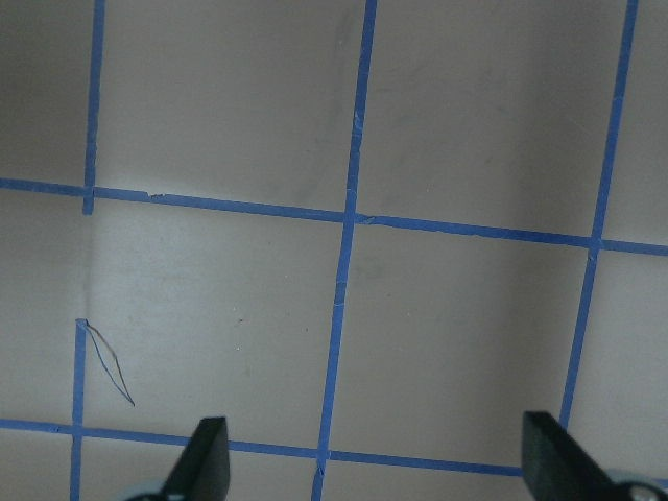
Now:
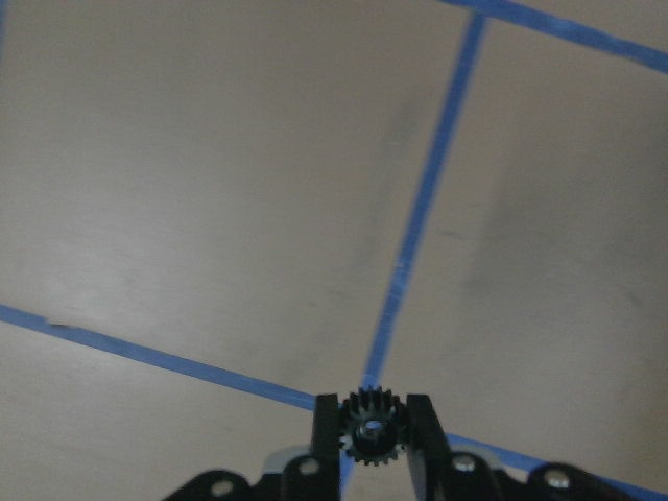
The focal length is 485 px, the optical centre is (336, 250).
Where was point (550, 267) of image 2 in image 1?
[446, 99]
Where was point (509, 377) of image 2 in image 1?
[437, 174]
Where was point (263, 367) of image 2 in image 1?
[285, 198]
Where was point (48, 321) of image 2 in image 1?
[149, 194]
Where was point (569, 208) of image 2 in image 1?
[448, 61]
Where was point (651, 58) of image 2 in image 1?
out of view
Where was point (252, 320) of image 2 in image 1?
[273, 168]
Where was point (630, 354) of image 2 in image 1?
[508, 145]
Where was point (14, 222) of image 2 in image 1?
[119, 134]
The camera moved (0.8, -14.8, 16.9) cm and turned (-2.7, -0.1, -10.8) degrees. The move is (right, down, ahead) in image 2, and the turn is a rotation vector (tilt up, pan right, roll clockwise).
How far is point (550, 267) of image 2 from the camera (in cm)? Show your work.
Match in image 1: (446, 99)
Lens distortion: small
Without the rotation = (446, 99) rotated by (2.7, 0.1, 10.8) degrees = (477, 98)
Parallax in y = 98 - 267 = -169 px
Pixels from centre = 98 - 250 = -152 px
Depth = (focal length * move down - pixels from centre * move ahead) / parallax = (485 * (-14.8) - (-152) * 16.9) / (-169) = (-7178 - (-2568.8)) / (-169) = -4609.2 / (-169) = 27.3 cm
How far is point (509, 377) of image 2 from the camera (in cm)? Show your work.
Match in image 1: (437, 174)
Lens distortion: small
Without the rotation = (437, 174) rotated by (2.7, 0.1, 10.8) degrees = (453, 171)
Parallax in y = 171 - 377 = -206 px
Pixels from centre = 171 - 250 = -79 px
Depth = (focal length * move down - pixels from centre * move ahead) / parallax = (485 * (-14.8) - (-79) * 16.9) / (-206) = (-7178 - (-1335.1)) / (-206) = -5842.9 / (-206) = 28.4 cm
